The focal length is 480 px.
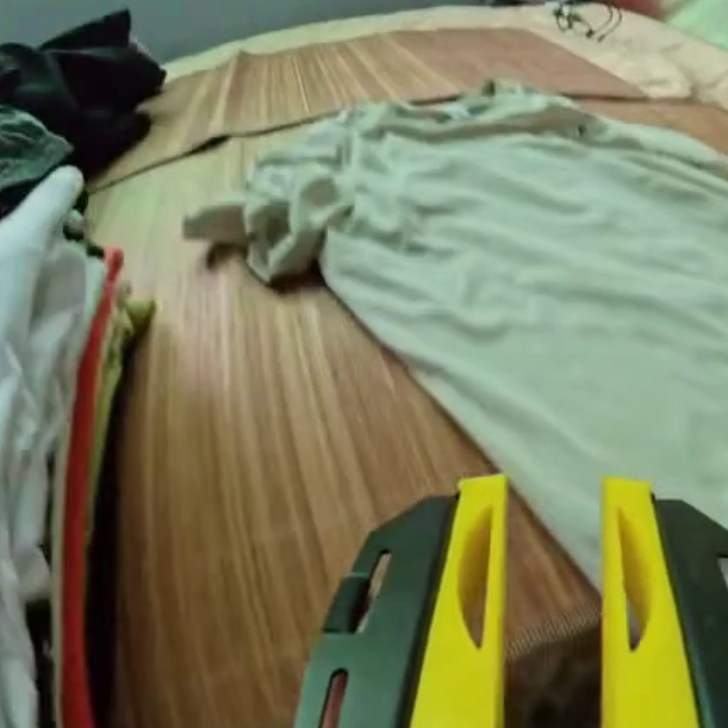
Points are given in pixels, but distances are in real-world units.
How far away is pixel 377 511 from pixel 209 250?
34.8cm

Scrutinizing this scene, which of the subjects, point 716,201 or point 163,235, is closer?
point 716,201

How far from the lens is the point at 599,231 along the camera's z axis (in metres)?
0.429

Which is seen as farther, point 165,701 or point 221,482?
point 221,482

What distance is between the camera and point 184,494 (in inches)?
11.91

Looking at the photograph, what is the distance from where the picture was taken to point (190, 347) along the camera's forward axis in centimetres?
40.0

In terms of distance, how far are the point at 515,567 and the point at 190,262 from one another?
0.423m

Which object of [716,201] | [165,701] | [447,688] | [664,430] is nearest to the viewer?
[447,688]

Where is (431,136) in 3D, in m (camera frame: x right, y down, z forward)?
(0.067, -0.298, 0.609)

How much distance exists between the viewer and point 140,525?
11.66 inches

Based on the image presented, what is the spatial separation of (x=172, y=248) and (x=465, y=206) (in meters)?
0.308

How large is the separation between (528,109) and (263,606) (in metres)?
0.651

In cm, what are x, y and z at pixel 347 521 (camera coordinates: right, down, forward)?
(-1.2, 8.7, 26.6)

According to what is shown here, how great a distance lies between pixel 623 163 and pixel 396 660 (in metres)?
0.619

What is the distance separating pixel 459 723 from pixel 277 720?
19.0cm

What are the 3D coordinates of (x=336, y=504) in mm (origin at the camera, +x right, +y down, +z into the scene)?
(-18, 79, 275)

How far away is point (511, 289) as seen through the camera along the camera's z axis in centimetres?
38.3

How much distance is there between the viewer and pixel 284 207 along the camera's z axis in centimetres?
45.7

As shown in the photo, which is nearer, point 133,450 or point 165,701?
point 165,701

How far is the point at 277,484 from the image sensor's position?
29.0 cm

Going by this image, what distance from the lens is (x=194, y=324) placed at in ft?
1.375

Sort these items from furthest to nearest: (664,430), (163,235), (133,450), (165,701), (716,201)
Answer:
1. (163,235)
2. (716,201)
3. (133,450)
4. (664,430)
5. (165,701)

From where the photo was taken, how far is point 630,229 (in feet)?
1.396
